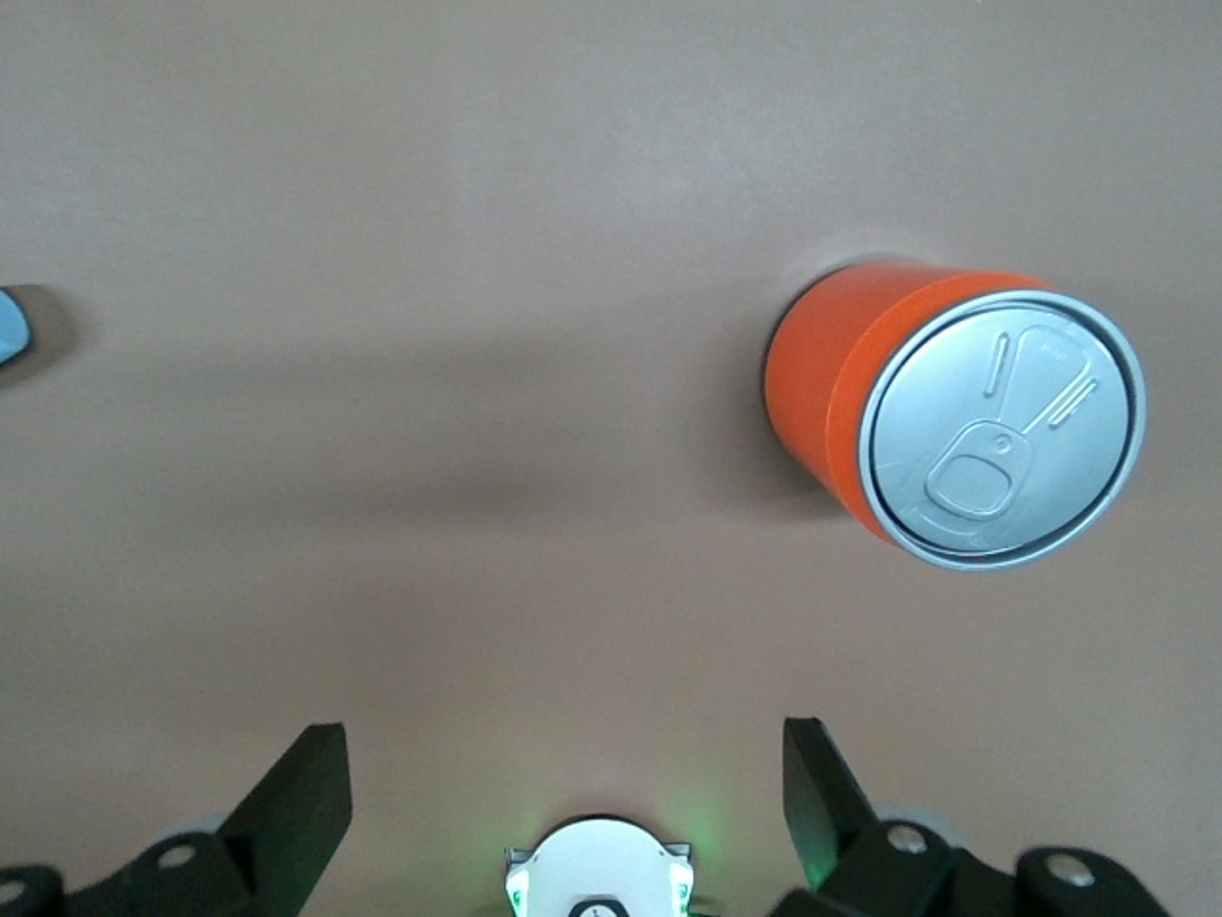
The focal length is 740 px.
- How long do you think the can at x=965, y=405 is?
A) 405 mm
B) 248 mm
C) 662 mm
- B
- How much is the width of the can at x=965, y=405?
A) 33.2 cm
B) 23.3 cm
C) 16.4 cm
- C
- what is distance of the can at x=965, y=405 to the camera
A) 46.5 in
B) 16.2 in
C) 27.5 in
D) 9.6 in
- B
